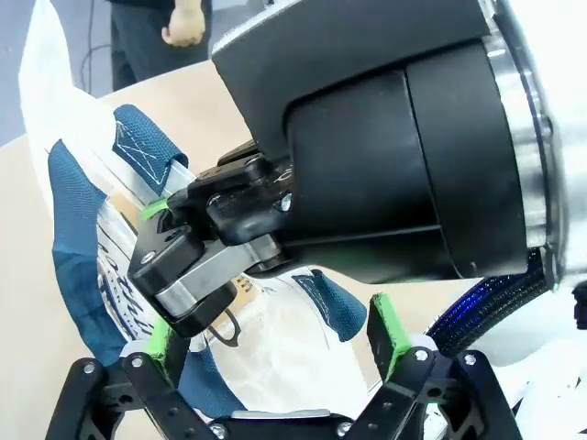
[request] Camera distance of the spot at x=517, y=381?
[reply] about 525 millimetres
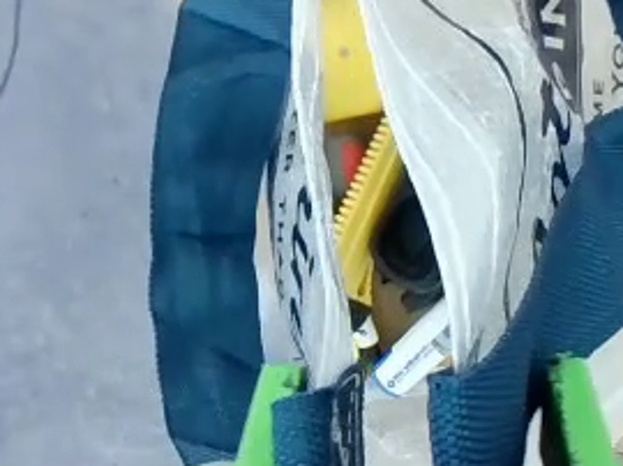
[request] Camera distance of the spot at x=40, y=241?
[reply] about 1577 millimetres
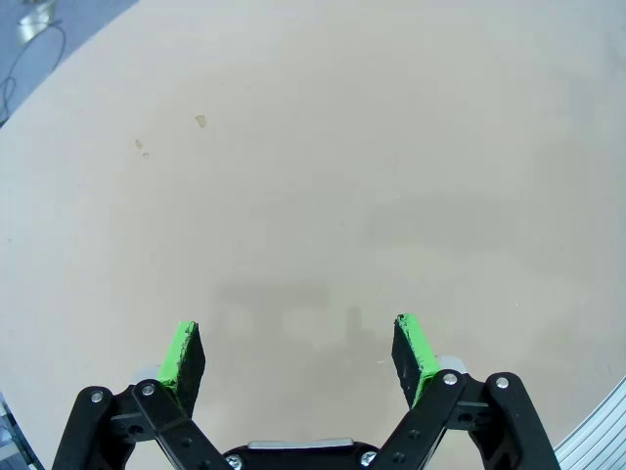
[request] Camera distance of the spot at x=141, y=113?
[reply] about 272 millimetres
